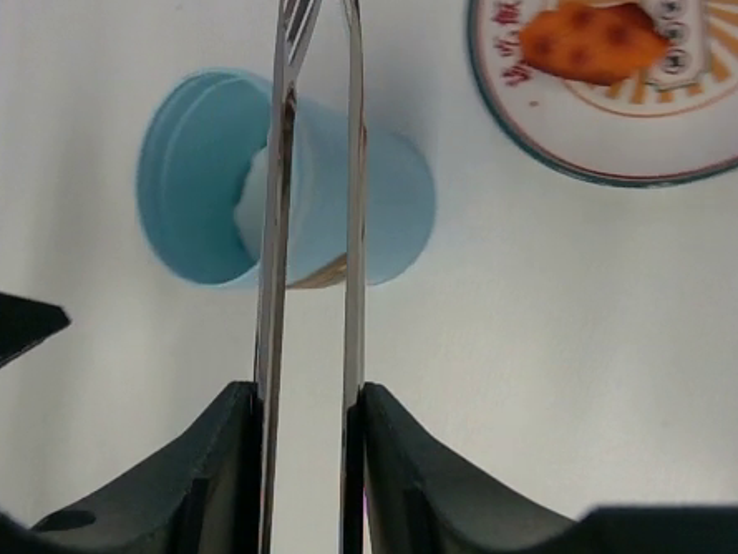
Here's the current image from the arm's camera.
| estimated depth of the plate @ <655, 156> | 34.9 centimeters |
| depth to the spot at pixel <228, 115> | 35.2 centimeters |
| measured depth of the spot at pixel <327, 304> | 45.5 centimeters |
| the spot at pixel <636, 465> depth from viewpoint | 36.2 centimeters |
